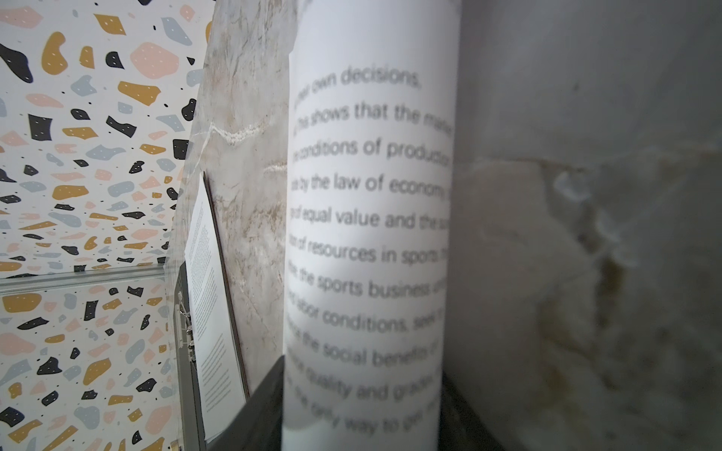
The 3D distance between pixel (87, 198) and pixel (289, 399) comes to 75.2 centimetres.
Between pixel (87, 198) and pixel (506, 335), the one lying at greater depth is pixel (87, 198).
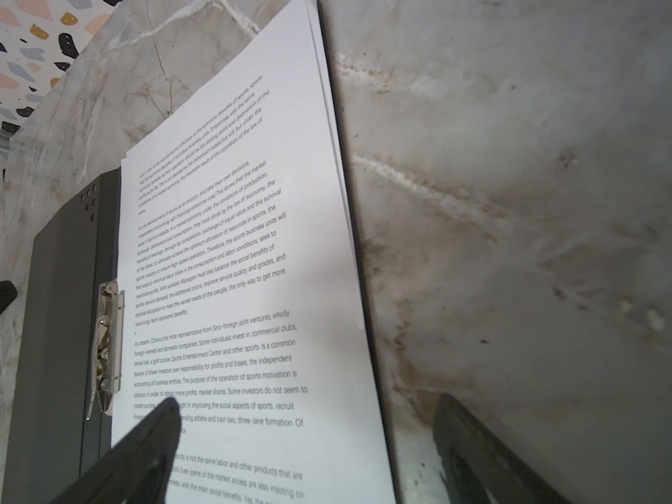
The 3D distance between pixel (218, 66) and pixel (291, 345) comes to 18.9 centimetres.
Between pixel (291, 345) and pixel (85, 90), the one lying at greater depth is pixel (85, 90).
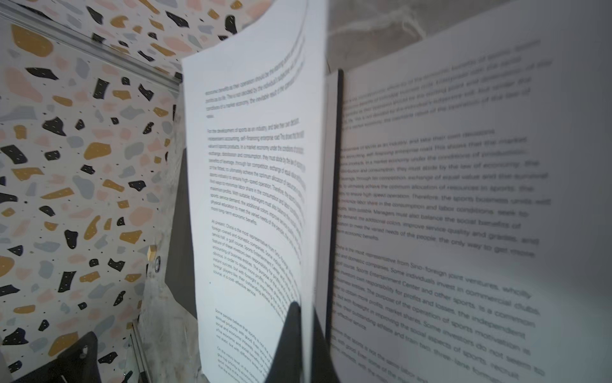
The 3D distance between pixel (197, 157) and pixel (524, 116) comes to 21.5 centimetres.
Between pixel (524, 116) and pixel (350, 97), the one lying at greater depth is pixel (350, 97).
